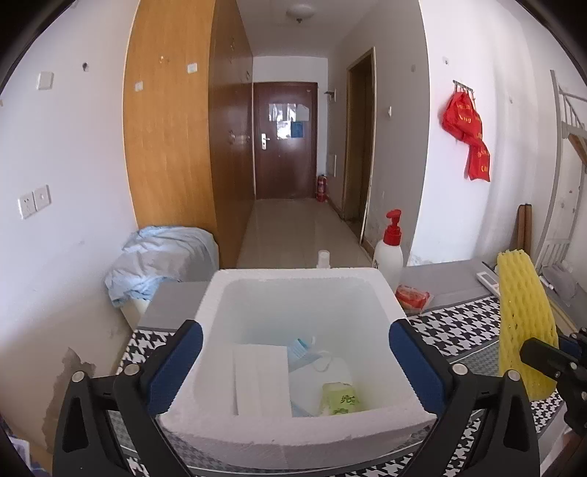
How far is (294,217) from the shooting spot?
119.03 inches

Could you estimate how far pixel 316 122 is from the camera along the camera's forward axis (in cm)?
322.7

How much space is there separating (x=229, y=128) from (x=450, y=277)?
5.894 ft

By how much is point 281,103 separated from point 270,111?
0.740 feet

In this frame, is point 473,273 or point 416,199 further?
point 416,199

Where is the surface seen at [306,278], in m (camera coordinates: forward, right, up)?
(0.229, 0.011, -0.023)

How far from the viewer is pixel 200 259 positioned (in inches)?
45.69

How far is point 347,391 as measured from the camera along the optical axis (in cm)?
20.7

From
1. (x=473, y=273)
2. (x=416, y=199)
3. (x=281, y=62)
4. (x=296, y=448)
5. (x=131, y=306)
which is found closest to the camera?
(x=296, y=448)

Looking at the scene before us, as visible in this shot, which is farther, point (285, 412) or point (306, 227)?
point (306, 227)

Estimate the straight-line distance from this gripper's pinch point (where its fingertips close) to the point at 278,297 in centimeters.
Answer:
10.5

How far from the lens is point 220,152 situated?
1.35 m

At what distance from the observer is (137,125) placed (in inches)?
36.95

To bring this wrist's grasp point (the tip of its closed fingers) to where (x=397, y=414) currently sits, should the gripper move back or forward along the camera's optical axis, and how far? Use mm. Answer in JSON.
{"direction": "back", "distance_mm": 32}

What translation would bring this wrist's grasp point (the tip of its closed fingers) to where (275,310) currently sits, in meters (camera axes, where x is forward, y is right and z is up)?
(0.109, -0.021, -0.024)

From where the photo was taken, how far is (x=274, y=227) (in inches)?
106.41

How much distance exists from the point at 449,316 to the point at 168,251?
1.23 meters

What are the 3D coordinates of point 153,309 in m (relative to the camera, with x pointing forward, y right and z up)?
(0.398, -0.298, -0.113)

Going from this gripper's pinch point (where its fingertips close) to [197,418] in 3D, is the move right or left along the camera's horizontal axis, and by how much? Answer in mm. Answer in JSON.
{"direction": "left", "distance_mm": 56}

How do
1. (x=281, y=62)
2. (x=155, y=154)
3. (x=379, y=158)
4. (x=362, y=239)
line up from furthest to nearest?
(x=281, y=62)
(x=362, y=239)
(x=379, y=158)
(x=155, y=154)

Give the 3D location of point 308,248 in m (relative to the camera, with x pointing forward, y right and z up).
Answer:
(2.229, 0.132, 0.065)

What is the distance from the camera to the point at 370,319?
0.676 ft

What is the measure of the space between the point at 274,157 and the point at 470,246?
10.197 feet

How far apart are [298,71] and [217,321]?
13.081 feet

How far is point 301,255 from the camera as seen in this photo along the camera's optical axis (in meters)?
2.13

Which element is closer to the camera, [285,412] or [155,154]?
[285,412]

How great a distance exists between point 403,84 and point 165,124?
1594 mm
